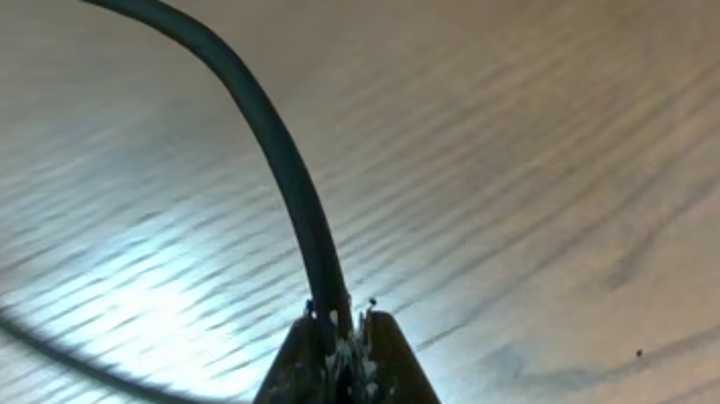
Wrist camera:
Prompt: How far back from the lens is the point at <556, 281> (cm)?
Response: Approximately 23.3 centimeters.

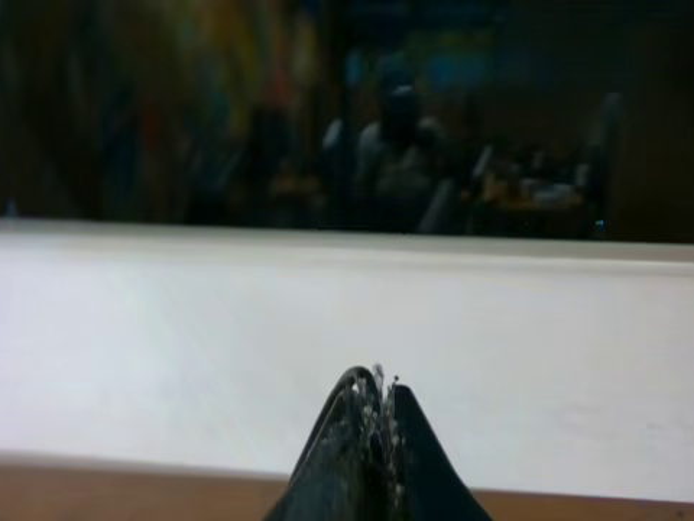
Prompt: How far back from the lens is the point at <469, 34> (cm)?
Response: Approximately 74.8 centimeters.

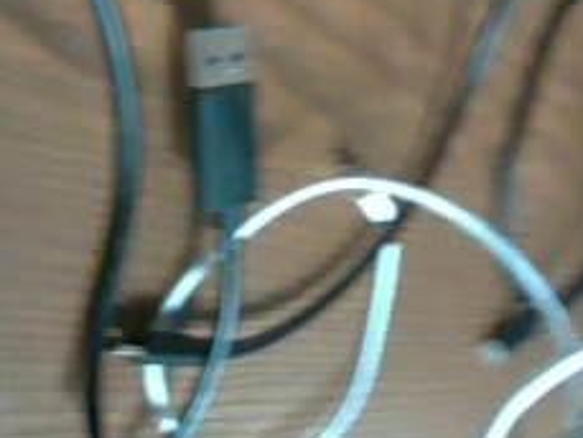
Prompt: How far back from the lens is the point at <334, 281> (cm)?
Response: Approximately 25.2 centimeters.

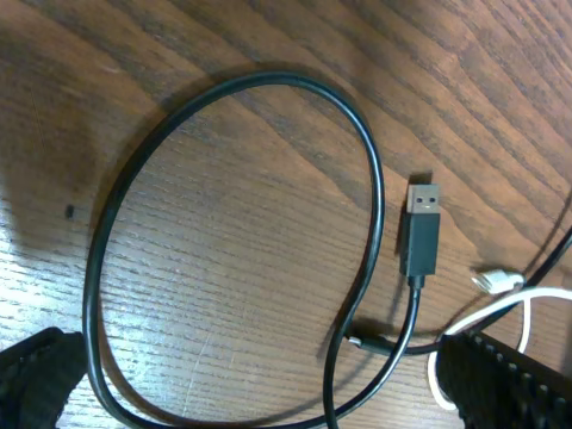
Prompt: How far back from the lens is the point at <364, 213> (cm)?
Response: Approximately 16.5 centimeters.

